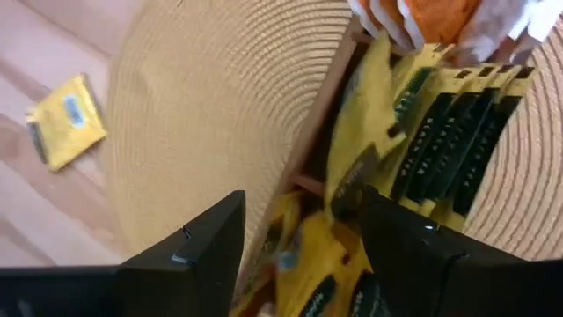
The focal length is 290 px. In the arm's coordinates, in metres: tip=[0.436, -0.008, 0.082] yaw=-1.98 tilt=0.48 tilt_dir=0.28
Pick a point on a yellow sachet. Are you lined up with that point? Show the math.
Yellow sachet: pixel (63, 120)
Spot straight below the gripper: (322, 194)
Gap right in the picture ≈ -0.230 m
Gap up in the picture ≈ 0.050 m
Picture right, in the arm's axes = (cos(yaw), sin(yaw)) = (cos(-1.98), sin(-1.98)) = (-0.398, -0.917)
Picture up, in the arm's axes = (-sin(yaw), cos(yaw)) = (0.917, -0.398)
Move = gap right · picture right + gap up · picture up = -0.230 · (-0.398, -0.917) + 0.050 · (0.917, -0.398) = (0.137, 0.191) m
Target = tip + move = (0.436, -0.008) + (0.137, 0.191) = (0.573, 0.183) m
Length of the move = √(0.137² + 0.191²) = 0.235 m
Lined up (within 0.02 m)? 0.235 ≥ 0.02, so no
